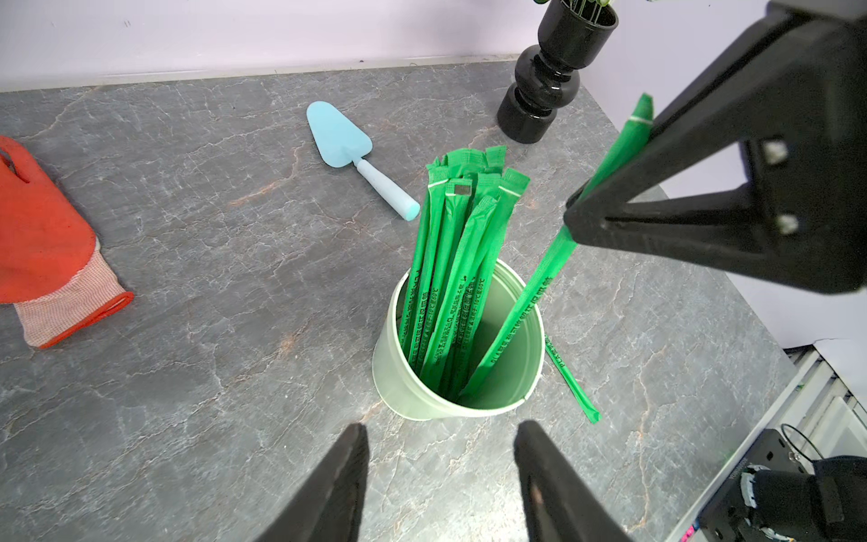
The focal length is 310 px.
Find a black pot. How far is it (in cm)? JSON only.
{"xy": [573, 38], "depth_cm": 39.0}
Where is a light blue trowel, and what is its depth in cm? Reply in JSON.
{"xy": [344, 143], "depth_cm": 41.4}
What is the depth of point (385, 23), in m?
0.501
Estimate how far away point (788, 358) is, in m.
0.493
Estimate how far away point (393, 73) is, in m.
0.508
